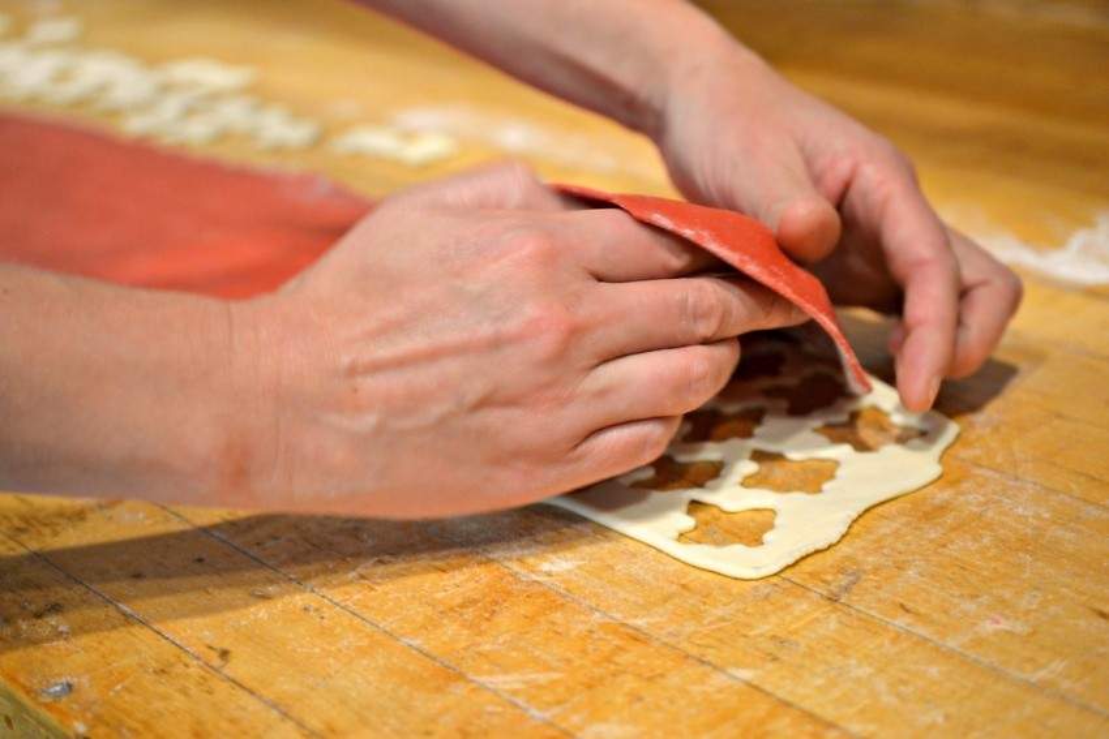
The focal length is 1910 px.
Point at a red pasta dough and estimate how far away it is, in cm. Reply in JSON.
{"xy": [741, 256], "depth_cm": 52.2}
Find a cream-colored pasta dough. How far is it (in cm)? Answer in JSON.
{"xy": [740, 469], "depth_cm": 55.4}
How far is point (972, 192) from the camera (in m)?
0.749
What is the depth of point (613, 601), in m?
0.499
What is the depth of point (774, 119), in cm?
59.9
